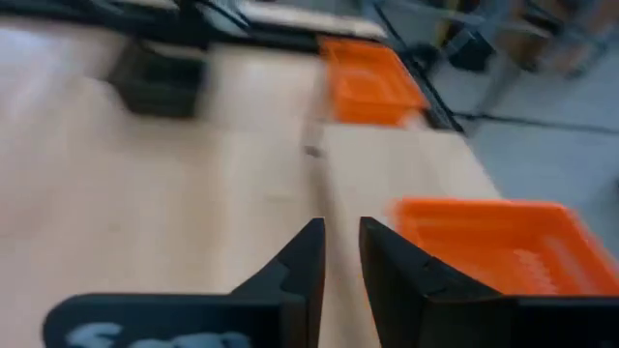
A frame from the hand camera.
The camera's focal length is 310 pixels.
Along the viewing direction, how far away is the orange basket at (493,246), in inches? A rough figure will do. Depth: 10 in.
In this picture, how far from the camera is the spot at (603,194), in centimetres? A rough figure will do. Maybe 194 cm.
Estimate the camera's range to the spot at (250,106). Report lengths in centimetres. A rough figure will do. That's 40 cm.
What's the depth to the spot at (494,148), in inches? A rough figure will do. About 80 in from the camera.
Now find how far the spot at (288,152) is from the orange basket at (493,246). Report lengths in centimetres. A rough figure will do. Around 22 cm, point to point.
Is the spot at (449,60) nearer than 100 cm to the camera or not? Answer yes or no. no
